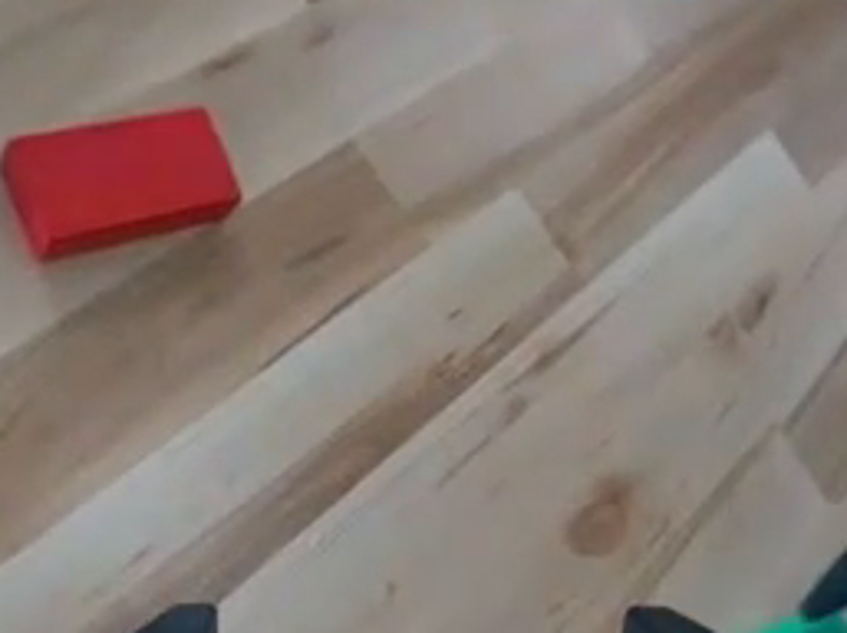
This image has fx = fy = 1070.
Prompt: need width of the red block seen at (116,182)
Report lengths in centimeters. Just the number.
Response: 3.3

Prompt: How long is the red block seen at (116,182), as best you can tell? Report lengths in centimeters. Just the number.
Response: 6.4

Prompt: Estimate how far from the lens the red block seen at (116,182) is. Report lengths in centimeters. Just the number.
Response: 29.5

